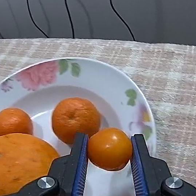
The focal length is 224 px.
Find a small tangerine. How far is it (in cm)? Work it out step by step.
Pixel: (109, 148)
Endpoints: (110, 127), (110, 171)
Size in the image = 171 - 127 = 44 px
Actual size ≈ 2.2 cm
Distance from the camera = focal length * actual size / size in the image = 224 * 2.2 / 44 = 11.2 cm
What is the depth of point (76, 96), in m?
0.208
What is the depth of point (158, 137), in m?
0.180
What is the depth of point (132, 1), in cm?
42.0
